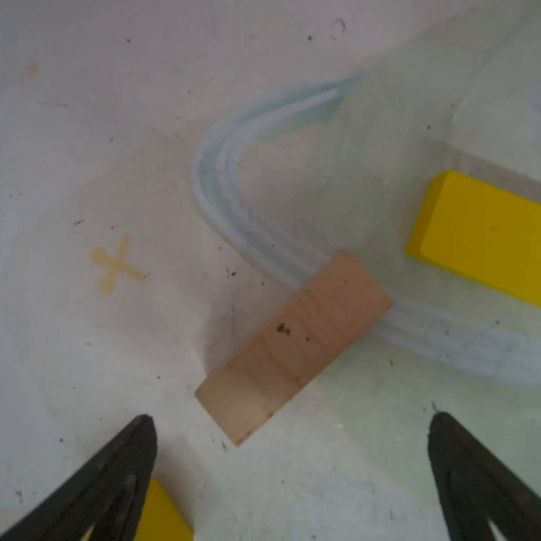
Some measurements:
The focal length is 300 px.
Is the tan plank at 342,301 within 13 mm of the gripper's line of approach?
nope

Is the yellow cube at 523,249 within 50 mm of the gripper's line of approach?
nope

At what distance from the camera does the yellow cube at 523,249 appear? A rough figure will do.
104 mm

What's the forward offset of the tan plank at 342,301 from the fingertips along the tool axis? A rough figure will do.
29 mm

